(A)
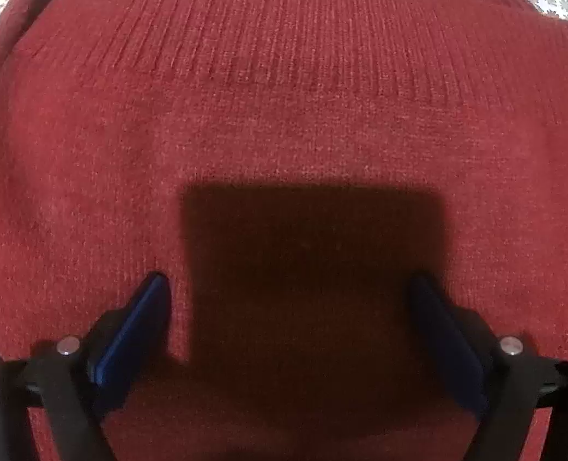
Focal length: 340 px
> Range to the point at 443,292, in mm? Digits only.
93
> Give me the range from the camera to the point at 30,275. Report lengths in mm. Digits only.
89
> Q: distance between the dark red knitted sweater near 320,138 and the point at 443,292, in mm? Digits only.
62
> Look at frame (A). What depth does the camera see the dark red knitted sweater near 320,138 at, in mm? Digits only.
103
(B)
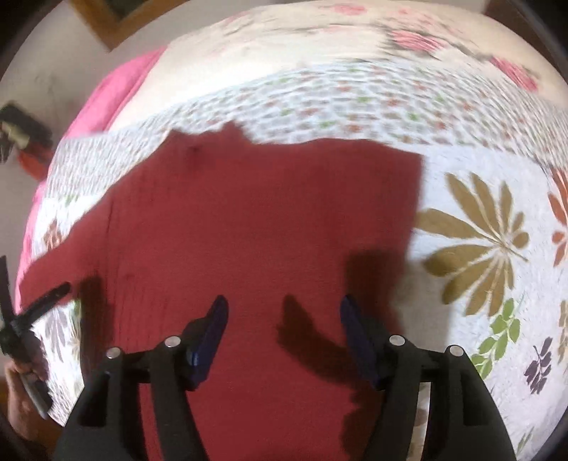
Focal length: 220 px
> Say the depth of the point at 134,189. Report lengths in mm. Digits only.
260
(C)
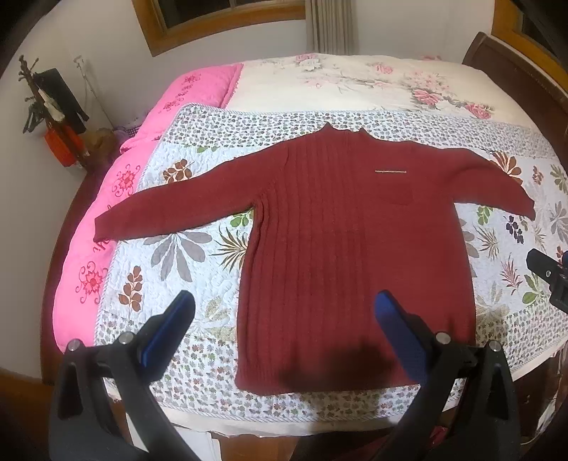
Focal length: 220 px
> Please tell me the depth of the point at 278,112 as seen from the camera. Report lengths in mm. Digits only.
609
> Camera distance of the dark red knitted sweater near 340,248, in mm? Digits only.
398
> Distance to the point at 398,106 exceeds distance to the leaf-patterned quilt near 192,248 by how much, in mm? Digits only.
159
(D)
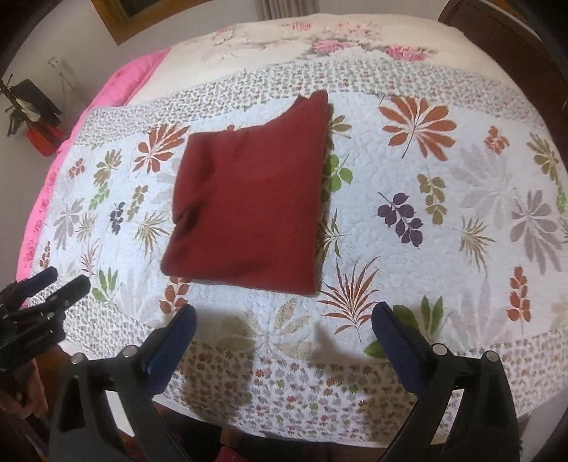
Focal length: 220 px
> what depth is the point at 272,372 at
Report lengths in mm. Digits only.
267
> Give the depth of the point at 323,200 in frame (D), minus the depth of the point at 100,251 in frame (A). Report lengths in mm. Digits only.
240
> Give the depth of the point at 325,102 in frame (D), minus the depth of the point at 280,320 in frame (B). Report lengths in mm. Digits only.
141
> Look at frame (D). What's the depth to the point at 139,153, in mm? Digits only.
441
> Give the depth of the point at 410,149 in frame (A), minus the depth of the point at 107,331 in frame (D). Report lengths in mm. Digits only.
-232
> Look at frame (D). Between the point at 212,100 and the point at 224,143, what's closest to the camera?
point at 224,143
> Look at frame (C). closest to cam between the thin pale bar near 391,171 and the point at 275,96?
thin pale bar near 391,171
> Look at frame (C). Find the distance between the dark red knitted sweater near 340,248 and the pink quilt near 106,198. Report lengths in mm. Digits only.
592
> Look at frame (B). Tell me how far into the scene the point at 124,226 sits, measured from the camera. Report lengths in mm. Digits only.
254
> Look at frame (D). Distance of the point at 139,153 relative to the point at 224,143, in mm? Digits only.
283
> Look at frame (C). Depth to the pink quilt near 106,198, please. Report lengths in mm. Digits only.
427
